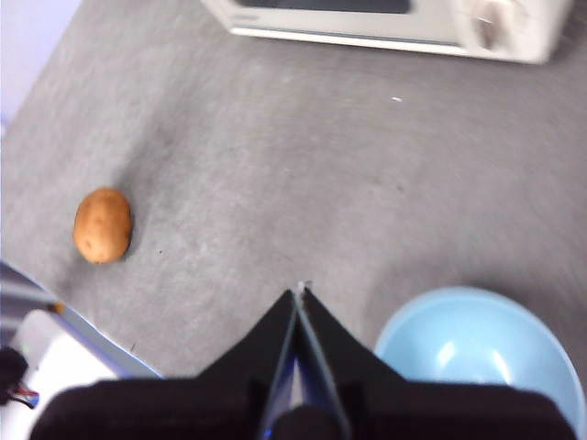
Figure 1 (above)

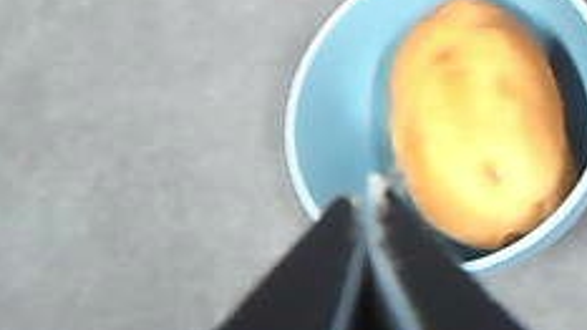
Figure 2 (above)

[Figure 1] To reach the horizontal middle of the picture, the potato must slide right.
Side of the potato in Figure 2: right.
